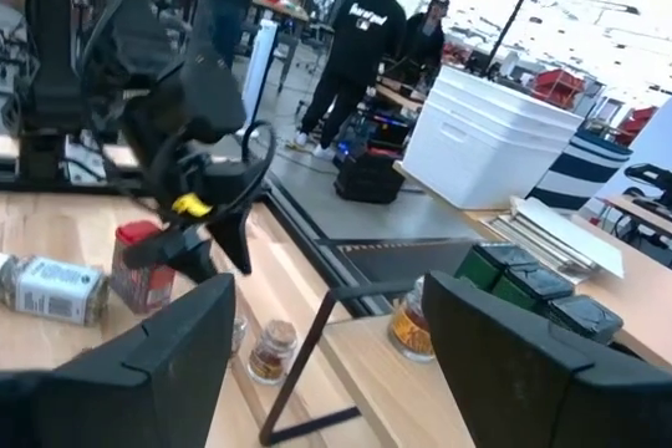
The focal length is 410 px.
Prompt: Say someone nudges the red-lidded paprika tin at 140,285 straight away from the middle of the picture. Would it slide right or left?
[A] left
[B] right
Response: A

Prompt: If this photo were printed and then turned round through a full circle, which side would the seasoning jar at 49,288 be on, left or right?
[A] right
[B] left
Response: B

